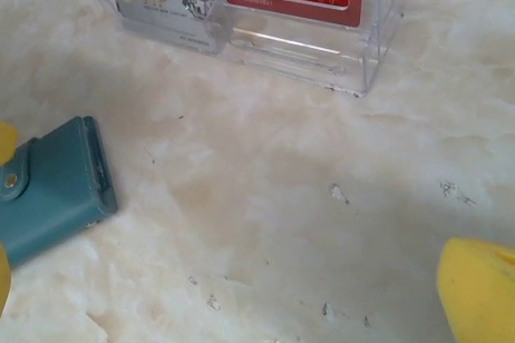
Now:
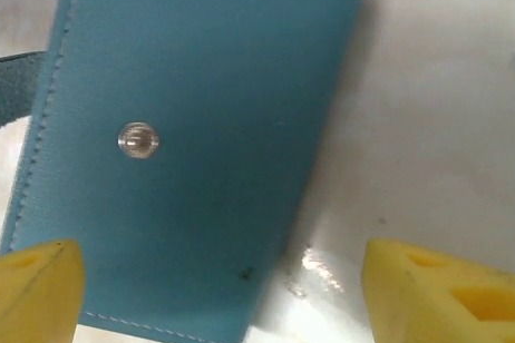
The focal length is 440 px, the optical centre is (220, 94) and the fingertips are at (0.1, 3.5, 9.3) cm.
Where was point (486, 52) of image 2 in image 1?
[319, 183]
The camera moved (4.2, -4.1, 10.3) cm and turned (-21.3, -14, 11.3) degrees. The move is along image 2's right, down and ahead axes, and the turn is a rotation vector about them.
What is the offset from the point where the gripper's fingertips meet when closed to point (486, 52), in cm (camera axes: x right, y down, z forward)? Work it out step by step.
Match in image 1: (319, 183)
Lens distortion: small
Without the rotation = (319, 183) rotated by (21.3, 14, -11.3) degrees = (443, -17)
Disparity in y = -17 − 52 = -69 px
Pixels from centre = -17 − 94 = -111 px
Depth = (focal length × move down − pixels from centre × move ahead) ÷ disparity = (440 × (-4.1) − (-111) × 10.3) ÷ (-69) = (-1804 − (-1143.3)) ÷ (-69) = -660.7 ÷ (-69) = 9.6 cm
Right of the camera = (x − centre x) × depth ÷ focal length = (486 − 220) × 9.6 ÷ 440 = 5.8 cm
Down from the camera = (y − centre y) × depth ÷ focal length = (52 − 94) × 9.6 ÷ 440 = -0.9 cm
Offset = (right, down, depth) − fingertips = (5.8, -0.9, 9.6) − (0.1, 3.5, 9.3) = (5.7, -4.4, 0.3) cm
Is that point where the fingertips would close? no
